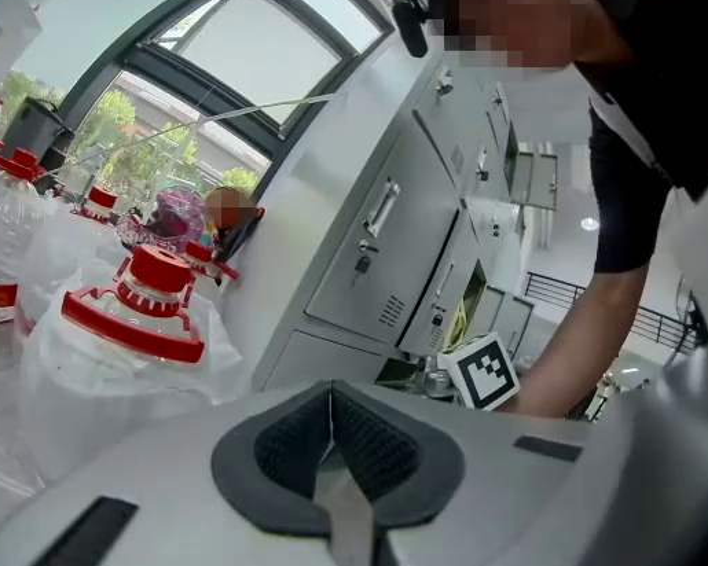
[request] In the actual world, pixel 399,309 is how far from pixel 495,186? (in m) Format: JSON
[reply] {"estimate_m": 0.731}
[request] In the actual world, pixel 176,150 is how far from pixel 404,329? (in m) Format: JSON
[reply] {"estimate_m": 0.791}
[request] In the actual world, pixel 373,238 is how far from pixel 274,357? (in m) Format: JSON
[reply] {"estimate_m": 0.260}
